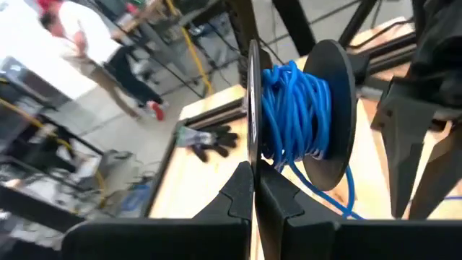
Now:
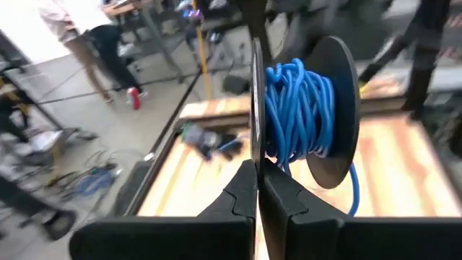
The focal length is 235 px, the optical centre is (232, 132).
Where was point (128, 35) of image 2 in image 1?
[140, 52]
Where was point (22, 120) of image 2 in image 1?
[67, 153]
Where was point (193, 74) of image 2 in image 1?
[206, 73]
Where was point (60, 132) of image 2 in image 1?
[99, 157]
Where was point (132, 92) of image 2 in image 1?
[153, 106]
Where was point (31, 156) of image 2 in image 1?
[81, 183]
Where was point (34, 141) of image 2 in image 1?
[80, 170]
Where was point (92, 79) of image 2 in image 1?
[116, 101]
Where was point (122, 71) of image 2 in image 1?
[141, 87]
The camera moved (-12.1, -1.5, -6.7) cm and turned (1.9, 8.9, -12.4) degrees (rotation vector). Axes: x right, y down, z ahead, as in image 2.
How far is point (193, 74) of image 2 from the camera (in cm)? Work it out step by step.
In image 1: (206, 73)
Lens distortion: small
Without the rotation = (206, 73) rotated by (-1.9, -8.9, 12.4) degrees = (182, 72)
Shift in x = 182 - 193 = -11 px
Pixels from centre = 182 - 232 = -50 px
Depth = (focal length × move right - pixels from centre × move ahead) / shift = (235 × (-12.1) - (-50) × (-6.7)) / (-11) = (-2843.5 - 335) / (-11) = -3178.5 / (-11) = 289.0 cm
